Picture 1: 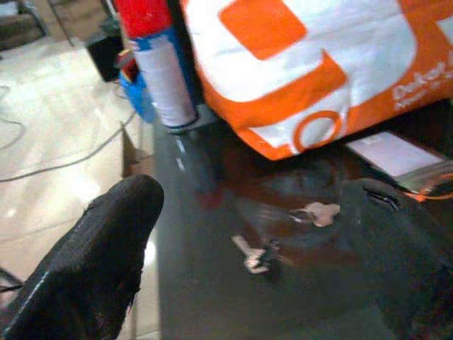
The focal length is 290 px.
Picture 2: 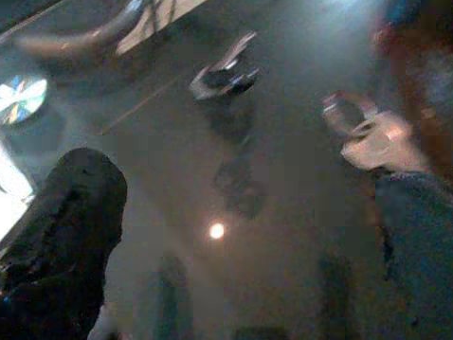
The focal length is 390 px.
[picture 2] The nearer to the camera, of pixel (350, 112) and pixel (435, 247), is pixel (435, 247).
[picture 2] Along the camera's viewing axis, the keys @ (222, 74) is 16.8 centimetres out.
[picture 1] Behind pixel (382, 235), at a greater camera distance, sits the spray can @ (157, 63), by 30.7 centimetres.
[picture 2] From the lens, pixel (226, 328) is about 14.1 centimetres away.
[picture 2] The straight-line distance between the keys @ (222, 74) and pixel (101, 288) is 11.3 centimetres.
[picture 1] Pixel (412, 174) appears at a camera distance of 28.0 centimetres.
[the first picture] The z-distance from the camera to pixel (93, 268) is 6.1 centimetres.
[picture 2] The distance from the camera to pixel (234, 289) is 14.6 centimetres.
